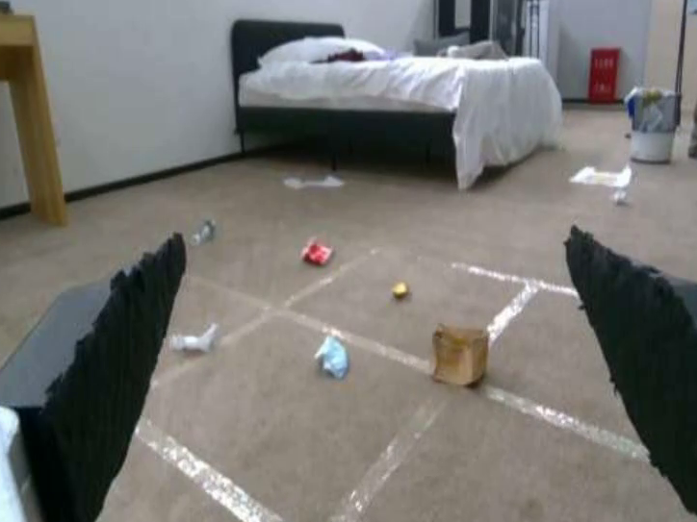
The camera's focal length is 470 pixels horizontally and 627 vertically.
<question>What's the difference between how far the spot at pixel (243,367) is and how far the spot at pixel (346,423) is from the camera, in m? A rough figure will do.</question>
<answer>Approx. 0.2 m</answer>
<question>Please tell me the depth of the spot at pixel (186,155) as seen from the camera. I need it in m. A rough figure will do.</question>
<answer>Approx. 3.4 m</answer>
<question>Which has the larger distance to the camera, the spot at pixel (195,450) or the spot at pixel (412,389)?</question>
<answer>The spot at pixel (412,389)</answer>
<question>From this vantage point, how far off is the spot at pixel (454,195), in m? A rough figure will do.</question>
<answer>Approx. 2.6 m</answer>
